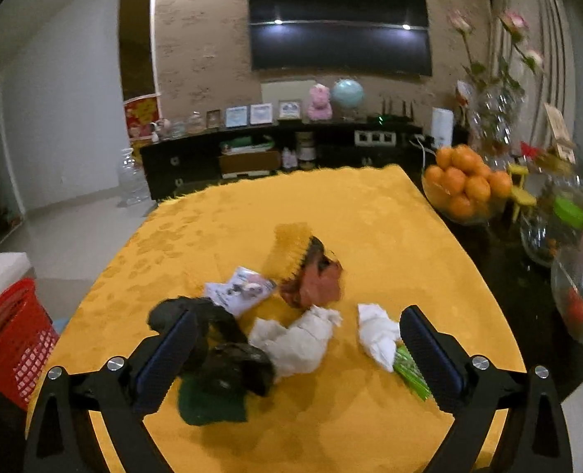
Of the dark green scrap at x=212, y=408 and the reddish-brown wrapper at x=315, y=285, the camera is farther from the reddish-brown wrapper.
The camera sees the printed paper at x=241, y=289 at a depth of 26.1 centimetres.
The black crumpled bag at x=223, y=357 lies at roughly 15.6 centimetres from the camera.
The z-distance from the camera to the table at x=383, y=225 is 40.8 centimetres.
A string stretched from the printed paper at x=241, y=289 to the black crumpled bag at x=223, y=357 would measure 10.8 centimetres.
From the lens, the point at x=395, y=295 is about 27.2 centimetres away.
